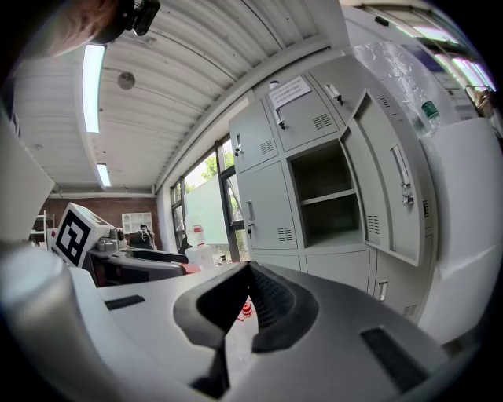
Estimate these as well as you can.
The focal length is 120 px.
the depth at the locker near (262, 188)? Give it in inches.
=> Roughly 23.1 inches.
